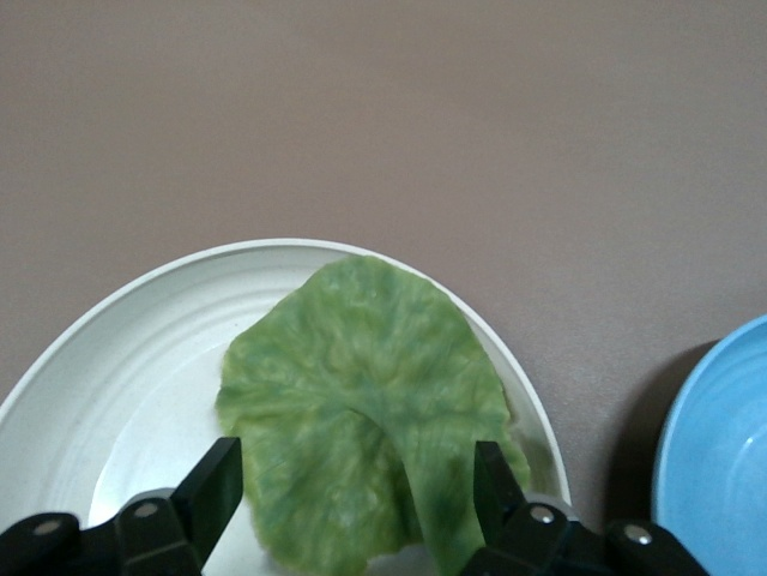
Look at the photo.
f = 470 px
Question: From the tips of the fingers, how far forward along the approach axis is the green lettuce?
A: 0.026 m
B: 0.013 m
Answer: B

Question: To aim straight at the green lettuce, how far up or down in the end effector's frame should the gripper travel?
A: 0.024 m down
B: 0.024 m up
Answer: B

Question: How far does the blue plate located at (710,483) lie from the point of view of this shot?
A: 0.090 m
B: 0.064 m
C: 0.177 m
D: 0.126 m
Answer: C

